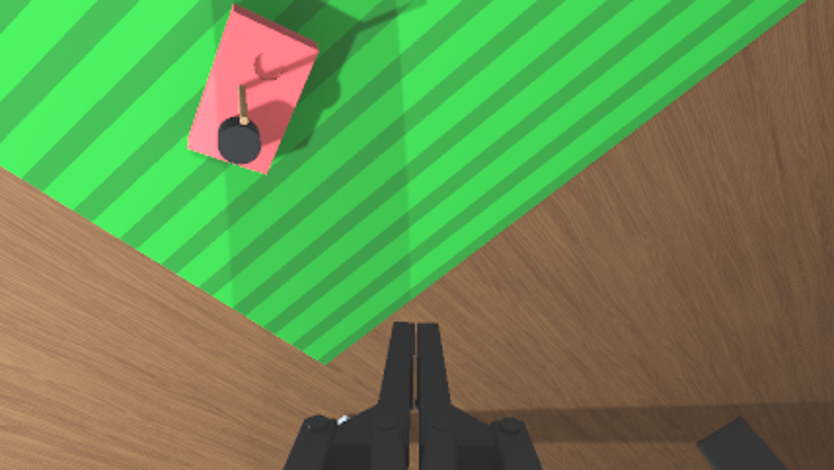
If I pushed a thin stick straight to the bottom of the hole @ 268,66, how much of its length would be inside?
0.3 cm.
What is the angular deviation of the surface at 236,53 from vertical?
90 deg.
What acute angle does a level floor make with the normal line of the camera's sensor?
52 deg.
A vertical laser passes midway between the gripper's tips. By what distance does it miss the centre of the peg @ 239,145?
8.8 cm.
